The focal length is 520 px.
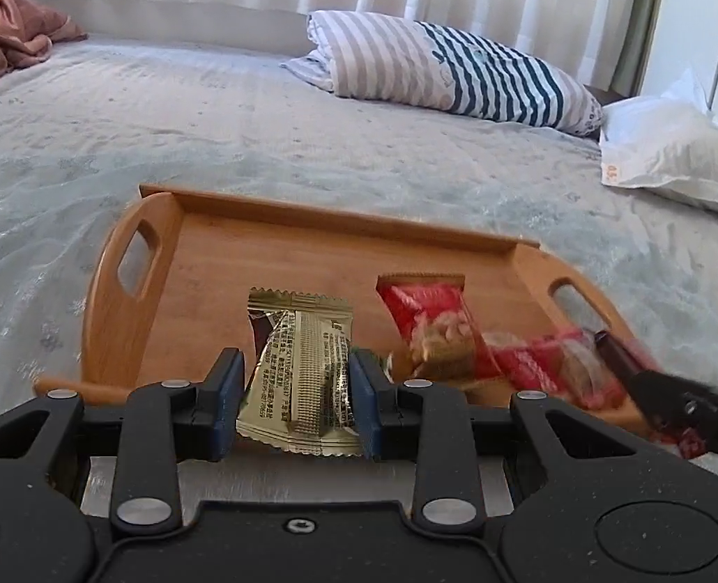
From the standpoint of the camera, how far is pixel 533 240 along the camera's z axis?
49.8 centimetres

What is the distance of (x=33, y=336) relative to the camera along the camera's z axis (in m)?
0.247

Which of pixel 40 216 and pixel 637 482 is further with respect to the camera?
pixel 40 216

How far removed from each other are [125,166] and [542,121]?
1.228 metres

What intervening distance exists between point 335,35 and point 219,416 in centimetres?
124.8

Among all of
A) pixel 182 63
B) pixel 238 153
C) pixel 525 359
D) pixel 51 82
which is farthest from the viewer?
pixel 182 63

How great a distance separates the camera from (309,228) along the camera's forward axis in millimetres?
441

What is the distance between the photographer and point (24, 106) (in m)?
0.616

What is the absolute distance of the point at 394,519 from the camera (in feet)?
0.211

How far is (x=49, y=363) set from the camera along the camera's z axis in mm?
240

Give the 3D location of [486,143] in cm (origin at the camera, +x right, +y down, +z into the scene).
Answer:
(27.0, -30.3, 103.4)

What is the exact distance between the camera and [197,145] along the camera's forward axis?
579mm

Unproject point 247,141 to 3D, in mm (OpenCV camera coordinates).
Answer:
(-146, -197, 653)

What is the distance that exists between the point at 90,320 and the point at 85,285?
79 millimetres

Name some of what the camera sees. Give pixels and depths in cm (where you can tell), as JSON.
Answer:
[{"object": "crumpled pink cloth", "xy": [7, 32]}, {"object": "blue-and-grey striped pillow", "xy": [449, 72], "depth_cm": 121.9}, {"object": "white pillow", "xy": [686, 152], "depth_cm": 91.8}, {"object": "crinkled gold foil snack packet", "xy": [302, 367], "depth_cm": 15.2}]

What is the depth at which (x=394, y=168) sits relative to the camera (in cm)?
68.6

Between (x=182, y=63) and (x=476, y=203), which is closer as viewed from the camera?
(x=476, y=203)

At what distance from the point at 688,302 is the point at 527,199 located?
0.230m
